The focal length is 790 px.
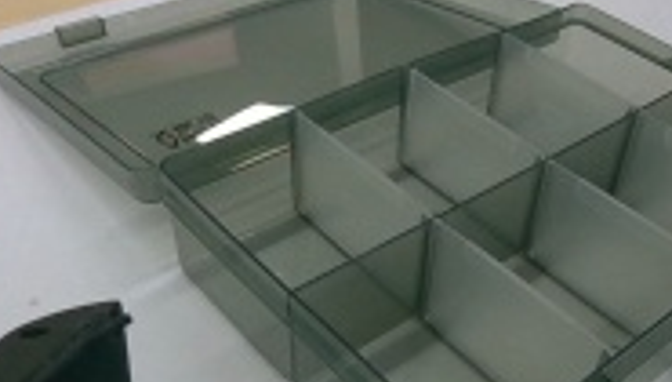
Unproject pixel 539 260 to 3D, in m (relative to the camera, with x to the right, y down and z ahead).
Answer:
(0.068, 0.023, 0.257)

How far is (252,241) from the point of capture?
0.866 ft

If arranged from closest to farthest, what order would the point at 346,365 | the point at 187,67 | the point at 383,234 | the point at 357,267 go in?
the point at 346,365 < the point at 357,267 < the point at 383,234 < the point at 187,67

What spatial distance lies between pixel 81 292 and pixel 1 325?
24mm

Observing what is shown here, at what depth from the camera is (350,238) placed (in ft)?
0.837

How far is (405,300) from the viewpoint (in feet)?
0.754

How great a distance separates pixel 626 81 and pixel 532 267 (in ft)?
0.333

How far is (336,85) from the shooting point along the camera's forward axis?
0.345 m

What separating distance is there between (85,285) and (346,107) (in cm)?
10.1

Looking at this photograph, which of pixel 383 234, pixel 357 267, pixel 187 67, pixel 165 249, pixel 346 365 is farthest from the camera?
pixel 187 67

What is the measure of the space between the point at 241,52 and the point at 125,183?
0.101 m

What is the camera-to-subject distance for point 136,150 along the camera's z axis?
0.291 metres

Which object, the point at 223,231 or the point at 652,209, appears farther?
the point at 652,209

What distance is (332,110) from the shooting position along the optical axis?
0.877 feet

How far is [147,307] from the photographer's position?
244mm

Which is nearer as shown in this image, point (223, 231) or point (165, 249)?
point (223, 231)

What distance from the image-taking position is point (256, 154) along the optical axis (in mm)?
253

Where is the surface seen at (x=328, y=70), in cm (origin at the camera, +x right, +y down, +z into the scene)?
(-0.2, -5.1, 35.3)

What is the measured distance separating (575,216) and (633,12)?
0.229 metres

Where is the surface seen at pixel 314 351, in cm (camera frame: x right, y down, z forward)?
(-0.5, 3.8, 18.7)

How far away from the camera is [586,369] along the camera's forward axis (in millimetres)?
188

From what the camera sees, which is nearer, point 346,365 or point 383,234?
point 346,365
